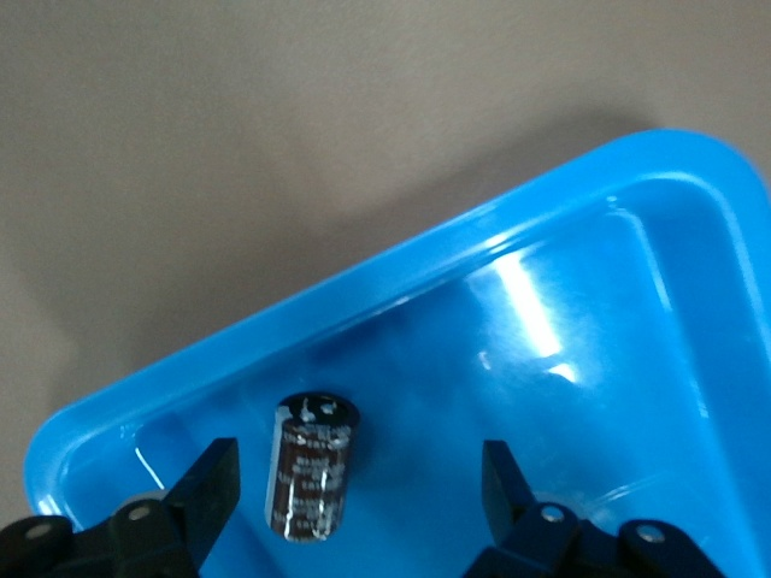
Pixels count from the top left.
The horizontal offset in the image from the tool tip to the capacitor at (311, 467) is 16 mm to the left.
